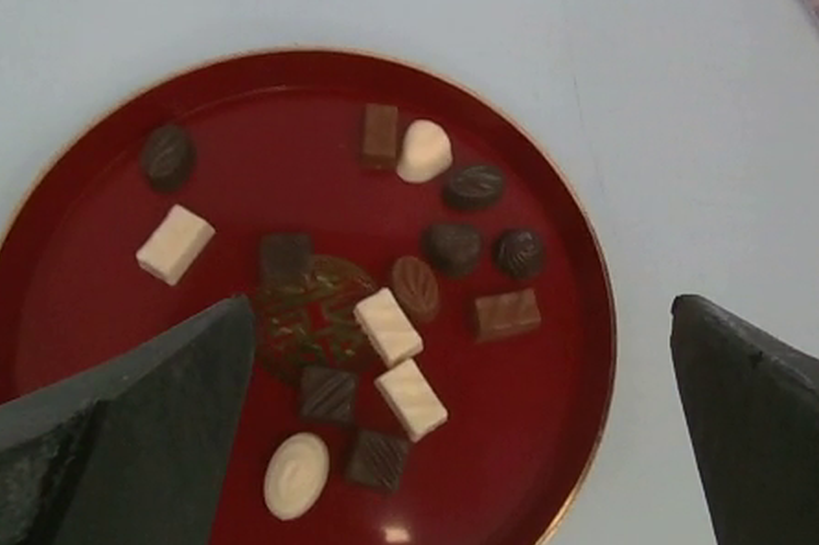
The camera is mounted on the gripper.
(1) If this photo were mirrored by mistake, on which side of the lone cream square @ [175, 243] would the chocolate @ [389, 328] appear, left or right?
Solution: Left.
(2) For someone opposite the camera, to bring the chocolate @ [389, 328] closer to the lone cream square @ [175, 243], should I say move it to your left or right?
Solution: Right.
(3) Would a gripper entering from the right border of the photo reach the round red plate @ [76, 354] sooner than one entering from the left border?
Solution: No.
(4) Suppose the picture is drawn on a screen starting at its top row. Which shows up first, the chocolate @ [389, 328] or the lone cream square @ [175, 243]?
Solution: The lone cream square.
